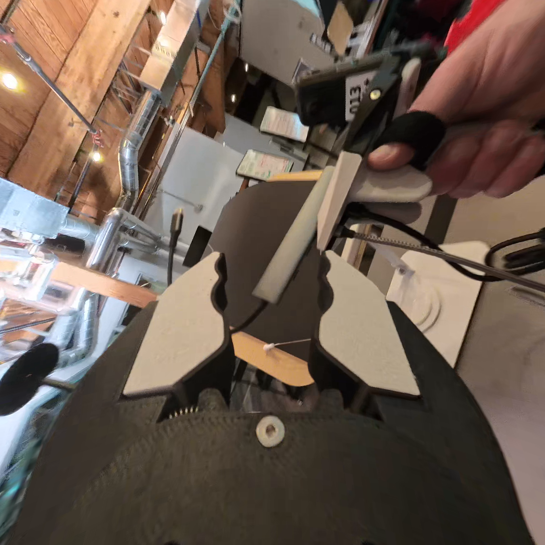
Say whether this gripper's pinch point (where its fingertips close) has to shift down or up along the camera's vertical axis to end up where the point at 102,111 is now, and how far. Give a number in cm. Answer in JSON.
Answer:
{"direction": "up", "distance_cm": 219.5}

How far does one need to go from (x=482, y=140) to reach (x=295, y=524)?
209 mm

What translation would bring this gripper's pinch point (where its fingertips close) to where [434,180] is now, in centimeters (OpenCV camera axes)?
(11.4, -5.4, 1.9)

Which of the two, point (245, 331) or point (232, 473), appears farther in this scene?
point (245, 331)

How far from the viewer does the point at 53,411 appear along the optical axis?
306.3cm

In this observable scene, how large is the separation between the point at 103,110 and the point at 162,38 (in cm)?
121.5

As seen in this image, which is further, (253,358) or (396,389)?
(253,358)

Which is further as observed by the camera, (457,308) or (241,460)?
(457,308)

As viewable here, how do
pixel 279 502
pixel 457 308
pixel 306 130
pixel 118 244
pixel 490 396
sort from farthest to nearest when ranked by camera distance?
pixel 118 244 > pixel 306 130 > pixel 457 308 > pixel 490 396 > pixel 279 502

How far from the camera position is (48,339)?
2786 mm

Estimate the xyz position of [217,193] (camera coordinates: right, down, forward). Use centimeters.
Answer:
(-109.0, -154.7, 449.2)

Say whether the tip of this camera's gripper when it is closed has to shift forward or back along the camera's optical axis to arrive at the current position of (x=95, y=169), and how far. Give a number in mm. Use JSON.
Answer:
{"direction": "forward", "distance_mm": 3256}

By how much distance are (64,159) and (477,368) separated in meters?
3.533

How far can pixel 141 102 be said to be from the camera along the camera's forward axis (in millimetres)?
2796

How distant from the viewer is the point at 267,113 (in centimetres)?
157.6

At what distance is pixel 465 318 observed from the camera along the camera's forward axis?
0.988ft

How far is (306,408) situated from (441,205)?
206.6 centimetres

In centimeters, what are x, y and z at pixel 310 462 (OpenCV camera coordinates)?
(0.7, 3.7, 4.4)

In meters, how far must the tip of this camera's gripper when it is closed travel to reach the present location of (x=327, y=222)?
0.044

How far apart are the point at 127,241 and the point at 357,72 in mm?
3545

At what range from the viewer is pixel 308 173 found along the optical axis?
41.4 cm

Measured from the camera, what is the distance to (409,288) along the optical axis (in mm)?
404

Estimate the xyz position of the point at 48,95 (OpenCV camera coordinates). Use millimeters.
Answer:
(-2317, -1835, 2370)

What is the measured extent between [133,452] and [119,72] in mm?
4607

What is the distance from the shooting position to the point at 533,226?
27.1 cm

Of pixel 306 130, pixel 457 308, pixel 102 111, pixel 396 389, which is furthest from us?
pixel 102 111

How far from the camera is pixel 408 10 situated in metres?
2.266
